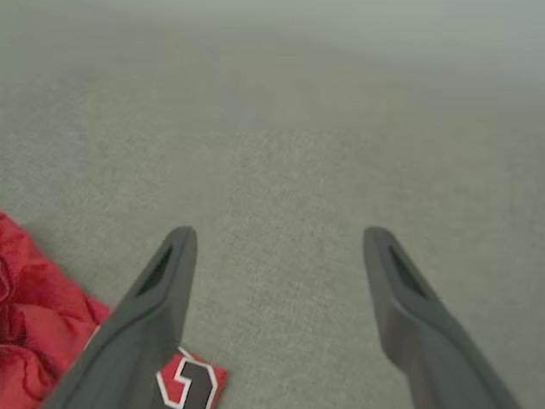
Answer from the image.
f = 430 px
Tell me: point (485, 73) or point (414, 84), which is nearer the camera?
point (414, 84)

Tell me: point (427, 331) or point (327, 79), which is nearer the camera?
point (427, 331)

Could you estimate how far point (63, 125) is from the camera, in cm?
38.3

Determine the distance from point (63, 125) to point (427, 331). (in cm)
38.8

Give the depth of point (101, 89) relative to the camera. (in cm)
40.9

